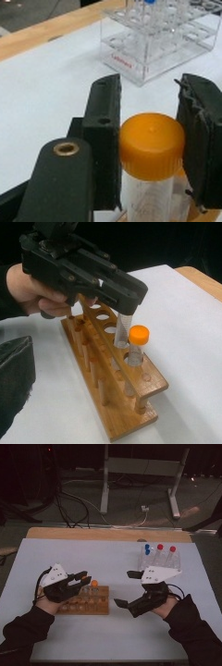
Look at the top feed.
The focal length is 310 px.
Q: Estimate the distance between the camera and the tube @ (x=150, y=202). Give it in centimeters. Number only.
A: 9.7
Q: Range to the point at (x=125, y=84) (centimeters)? Number only.
A: 37.6
Q: What's the distance between the tube @ (x=150, y=202) and the point at (x=136, y=23) (centimeters)? Number only.
A: 27.6
Q: Give the depth of the point at (x=64, y=68) relative to the camera. Give it in centimeters. Number only.
A: 39.8
Q: Distance of the point at (x=164, y=154) from the lens (centimeters)? Number only.
A: 8.6
Q: Which is farther out, the point at (x=47, y=133) or the point at (x=160, y=211)?
A: point at (x=47, y=133)
Q: I want to know how far the point at (x=174, y=11) is from the camera. Give it in centimeters. Number only.
A: 38.4
Q: Range to the point at (x=136, y=23) (centimeters)? Number only.
A: 34.1
